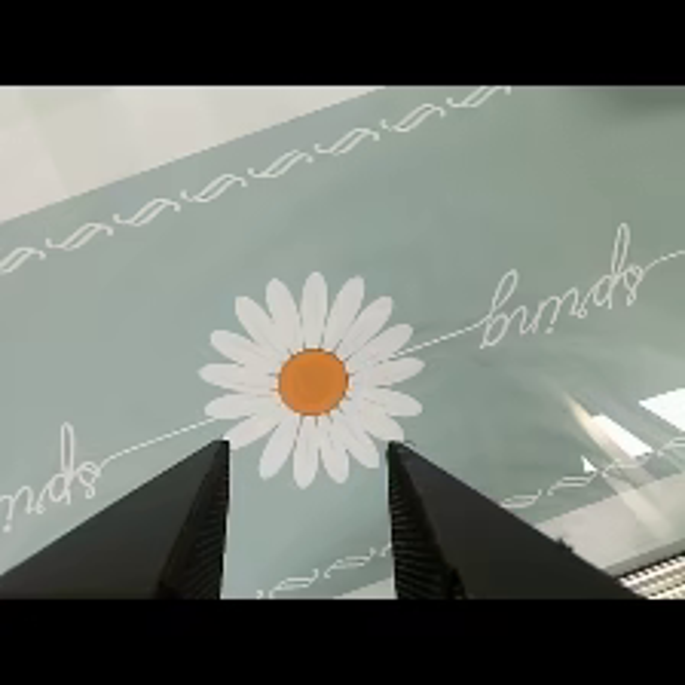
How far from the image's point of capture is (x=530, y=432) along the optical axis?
16.51 inches

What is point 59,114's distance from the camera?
342mm

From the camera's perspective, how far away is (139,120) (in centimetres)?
34.7

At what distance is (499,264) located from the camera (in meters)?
0.390

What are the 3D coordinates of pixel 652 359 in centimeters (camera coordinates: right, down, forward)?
(18.9, 0.3, 41.7)

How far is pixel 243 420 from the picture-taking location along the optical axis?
0.395 m

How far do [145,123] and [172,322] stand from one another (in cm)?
9.7

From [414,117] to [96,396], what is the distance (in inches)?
8.45

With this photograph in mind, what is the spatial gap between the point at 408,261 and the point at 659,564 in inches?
9.91

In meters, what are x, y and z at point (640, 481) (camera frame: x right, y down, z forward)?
(0.191, 0.076, 0.438)

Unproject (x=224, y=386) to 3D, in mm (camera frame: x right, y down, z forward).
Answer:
(-50, 17, 389)

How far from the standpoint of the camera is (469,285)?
1.282 feet

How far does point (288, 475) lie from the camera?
40.7 cm

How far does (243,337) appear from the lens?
383mm

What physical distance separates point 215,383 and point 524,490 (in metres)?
0.191

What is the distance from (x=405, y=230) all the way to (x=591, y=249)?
0.339 feet

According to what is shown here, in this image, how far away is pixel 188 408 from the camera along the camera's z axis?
389mm

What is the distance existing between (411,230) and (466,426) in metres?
0.115
